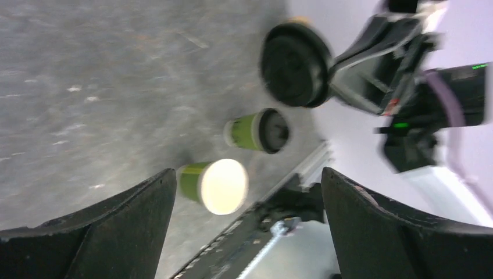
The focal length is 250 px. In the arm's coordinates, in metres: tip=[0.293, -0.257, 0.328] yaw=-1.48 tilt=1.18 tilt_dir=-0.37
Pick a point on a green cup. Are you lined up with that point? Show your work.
Green cup: pixel (213, 181)
Going straight down, the gripper lands at: (89, 167)
Error right in the image ≈ 0.139 m
Error up in the image ≈ -0.022 m
Image right, in the arm's axes = (cos(yaw), sin(yaw)) = (cos(-1.48), sin(-1.48)) = (0.091, -0.996)
Image up, in the arm's axes = (-sin(yaw), cos(yaw)) = (0.996, 0.091)
Move = error right × image right + error up × image up = 0.139 × (0.091, -0.996) + (-0.022) × (0.996, 0.091) = (-0.009, -0.140) m
New position = tip + move = (0.293, -0.257) + (-0.009, -0.140) = (0.284, -0.397) m
Length of the move = √((-0.009)² + (-0.140)²) = 0.140 m
Lined up (within 0.02 m)? 0.140 ≥ 0.02, so no
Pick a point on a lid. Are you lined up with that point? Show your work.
Lid: pixel (272, 125)
Going straight down, the gripper lands at: (89, 167)
Error right in the image ≈ 0.264 m
Error up in the image ≈ 0.077 m
Image right, in the arm's axes = (cos(yaw), sin(yaw)) = (cos(-1.48), sin(-1.48)) = (0.091, -0.996)
Image up, in the arm's axes = (-sin(yaw), cos(yaw)) = (0.996, 0.091)
Move = error right × image right + error up × image up = 0.264 × (0.091, -0.996) + 0.077 × (0.996, 0.091) = (0.101, -0.256) m
New position = tip + move = (0.293, -0.257) + (0.101, -0.256) = (0.394, -0.513) m
Length of the move = √(0.101² + (-0.256)²) = 0.275 m
Lined up (within 0.02 m)? 0.275 ≥ 0.02, so no
